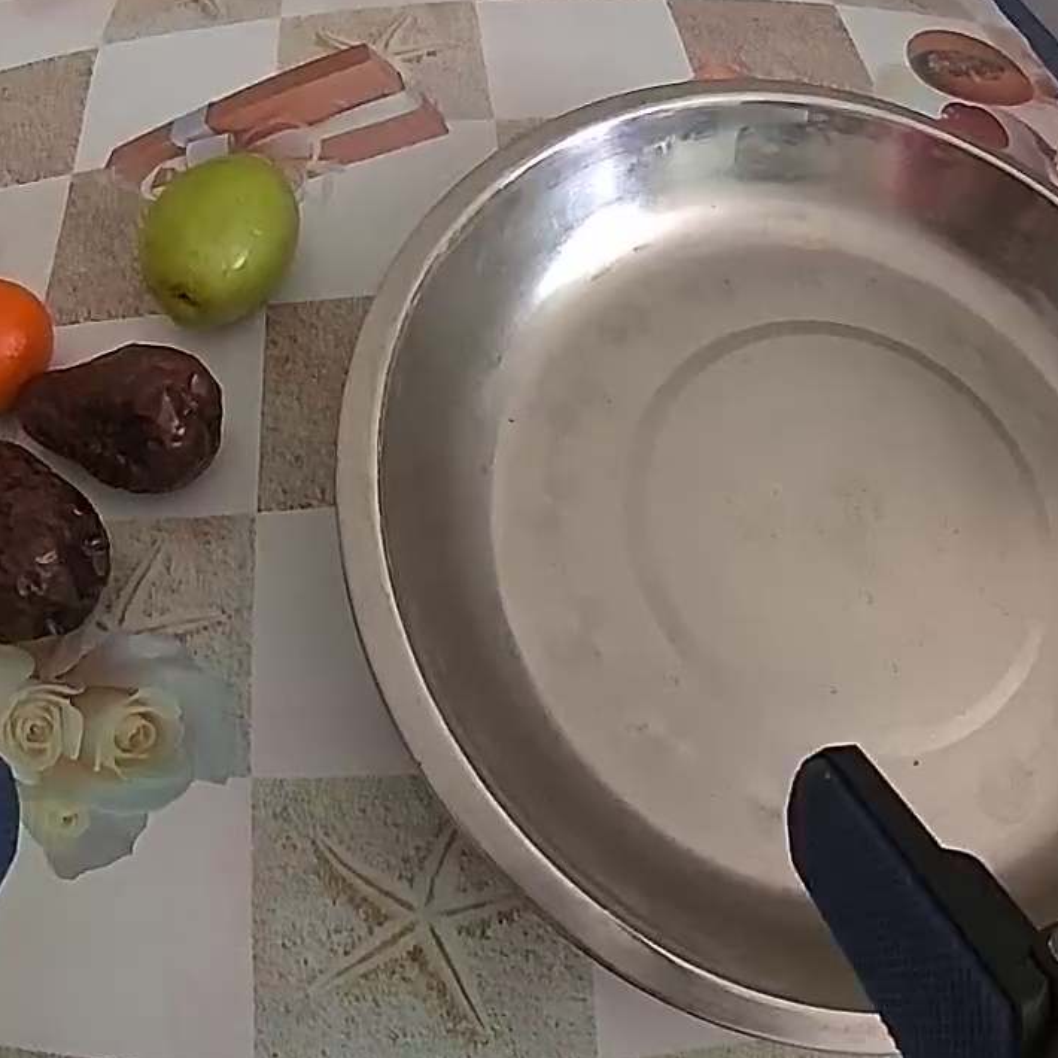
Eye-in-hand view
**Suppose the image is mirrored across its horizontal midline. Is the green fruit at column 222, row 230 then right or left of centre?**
left

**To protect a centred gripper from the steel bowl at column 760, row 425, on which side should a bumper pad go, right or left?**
right

